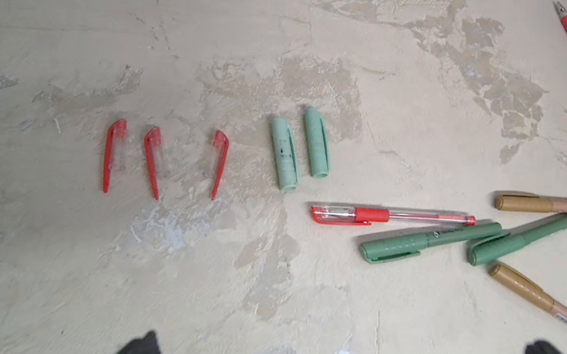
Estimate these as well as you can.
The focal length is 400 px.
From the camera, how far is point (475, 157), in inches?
14.6
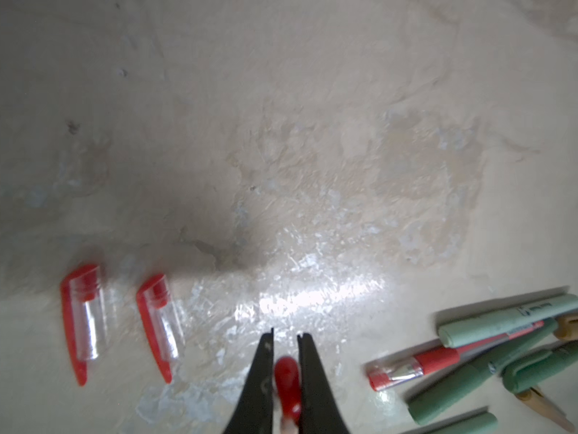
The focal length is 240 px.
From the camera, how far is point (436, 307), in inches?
6.4
